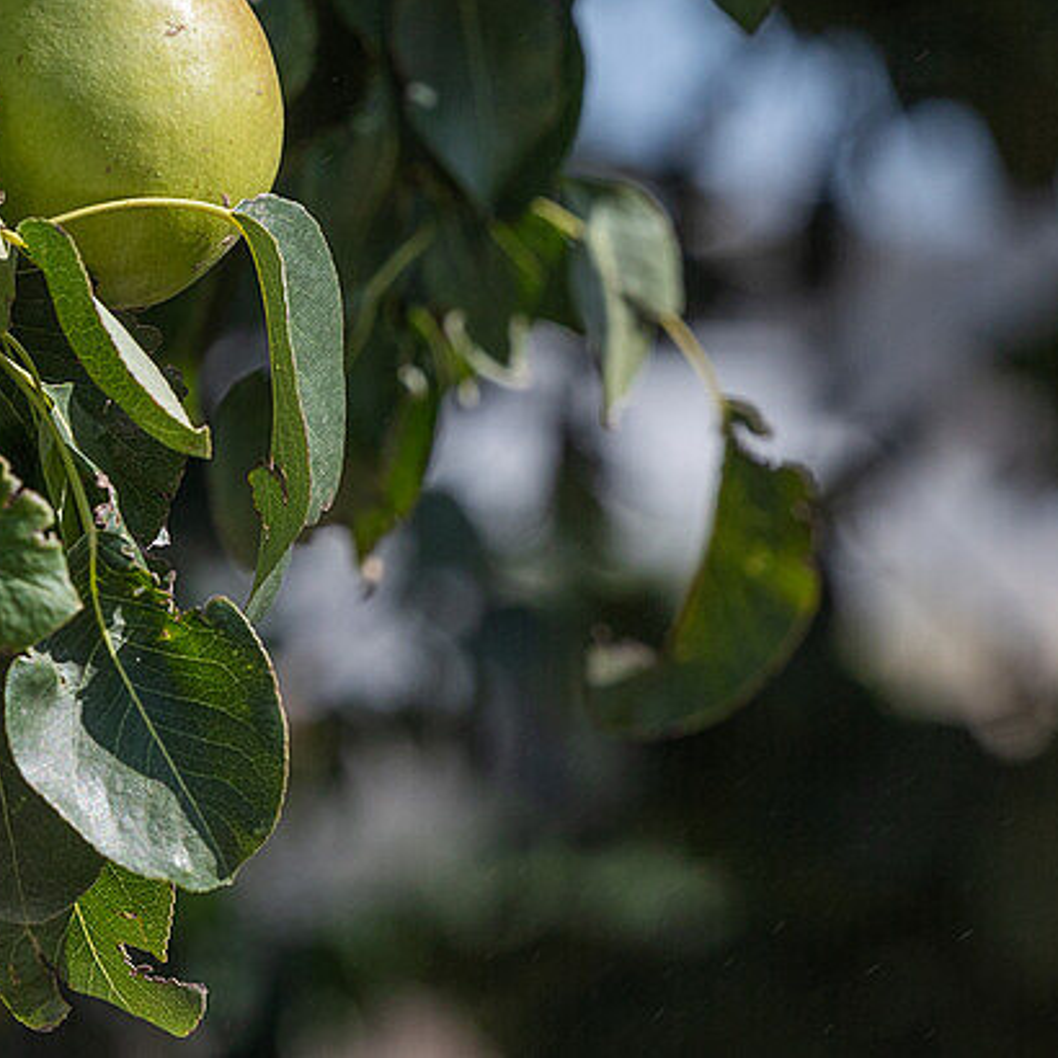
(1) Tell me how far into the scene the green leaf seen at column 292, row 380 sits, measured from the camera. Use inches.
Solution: It's roughly 28.9 inches from the lens.
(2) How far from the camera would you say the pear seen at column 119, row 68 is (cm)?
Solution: Roughly 74.9 centimetres.
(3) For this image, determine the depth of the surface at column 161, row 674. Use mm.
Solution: I'd say 728 millimetres.
